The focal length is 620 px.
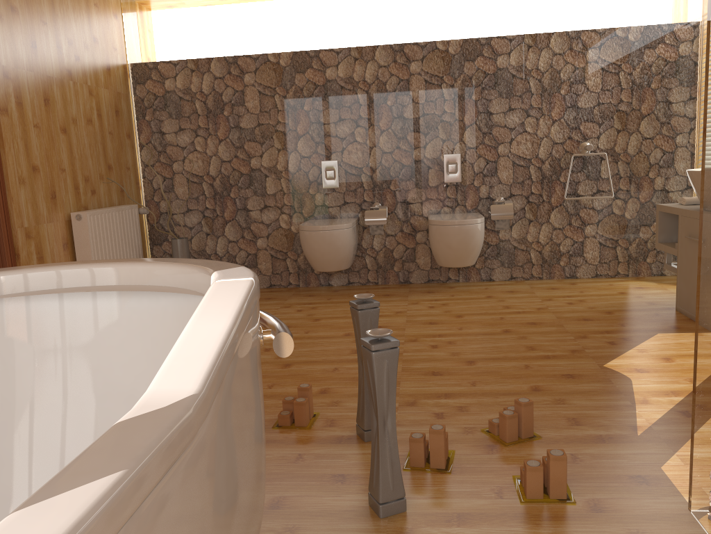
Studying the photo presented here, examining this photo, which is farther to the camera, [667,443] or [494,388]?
[494,388]

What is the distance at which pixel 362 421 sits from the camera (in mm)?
2015

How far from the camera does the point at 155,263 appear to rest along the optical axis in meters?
1.44

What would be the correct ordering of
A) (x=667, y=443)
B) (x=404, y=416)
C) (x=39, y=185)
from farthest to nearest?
(x=39, y=185) → (x=404, y=416) → (x=667, y=443)

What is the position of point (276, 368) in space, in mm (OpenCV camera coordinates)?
(-359, 460, 2805)

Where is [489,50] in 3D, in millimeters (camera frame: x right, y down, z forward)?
(919, -1486, 4231)

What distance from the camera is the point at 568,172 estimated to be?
4311 mm

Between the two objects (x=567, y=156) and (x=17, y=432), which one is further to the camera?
(x=567, y=156)

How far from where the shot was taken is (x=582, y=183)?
4.32 meters

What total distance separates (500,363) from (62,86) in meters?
2.99

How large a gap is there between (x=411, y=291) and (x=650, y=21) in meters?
2.40

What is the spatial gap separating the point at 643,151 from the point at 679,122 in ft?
0.96

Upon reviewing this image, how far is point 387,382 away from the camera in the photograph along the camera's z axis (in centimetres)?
153

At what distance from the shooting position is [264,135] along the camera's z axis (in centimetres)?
449

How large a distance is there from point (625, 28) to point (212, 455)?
4.25 meters

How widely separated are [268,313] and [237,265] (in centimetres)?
13

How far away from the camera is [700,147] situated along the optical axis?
13.8ft

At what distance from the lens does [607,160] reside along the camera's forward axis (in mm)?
4166

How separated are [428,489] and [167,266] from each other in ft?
3.04

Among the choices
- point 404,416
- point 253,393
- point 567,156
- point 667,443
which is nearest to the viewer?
point 253,393

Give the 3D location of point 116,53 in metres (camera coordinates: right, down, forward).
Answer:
(-1.69, -1.51, 4.35)

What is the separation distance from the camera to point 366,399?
2.00 metres

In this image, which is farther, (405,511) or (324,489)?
(324,489)
